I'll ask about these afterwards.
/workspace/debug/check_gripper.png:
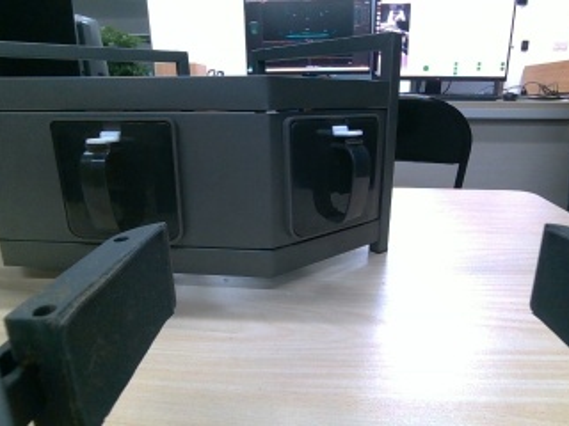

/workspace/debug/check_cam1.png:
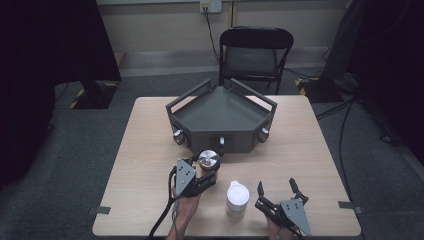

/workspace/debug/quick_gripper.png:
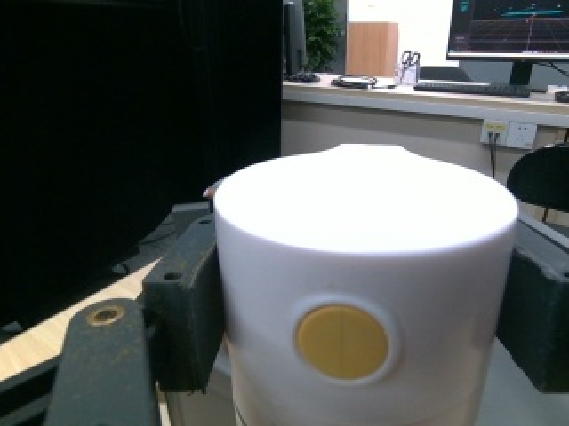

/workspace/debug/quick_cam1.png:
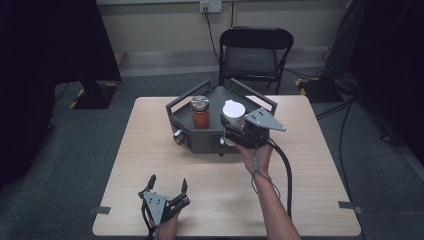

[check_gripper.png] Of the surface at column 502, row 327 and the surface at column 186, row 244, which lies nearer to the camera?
The surface at column 502, row 327 is the nearer one.
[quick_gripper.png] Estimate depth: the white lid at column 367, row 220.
I'd say 67 mm.
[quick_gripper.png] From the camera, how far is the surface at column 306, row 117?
Somewhere near 1786 mm.
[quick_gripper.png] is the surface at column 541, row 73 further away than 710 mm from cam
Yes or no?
yes
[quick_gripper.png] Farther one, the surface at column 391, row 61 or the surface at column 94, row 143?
The surface at column 391, row 61 sits farther back.
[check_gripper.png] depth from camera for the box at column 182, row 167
The camera is 278 mm from the box at column 182, row 167.
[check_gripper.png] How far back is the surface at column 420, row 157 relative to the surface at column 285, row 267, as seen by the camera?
by 754 mm
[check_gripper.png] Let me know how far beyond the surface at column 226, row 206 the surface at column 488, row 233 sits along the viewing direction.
The surface at column 488, row 233 sits 145 mm further back.
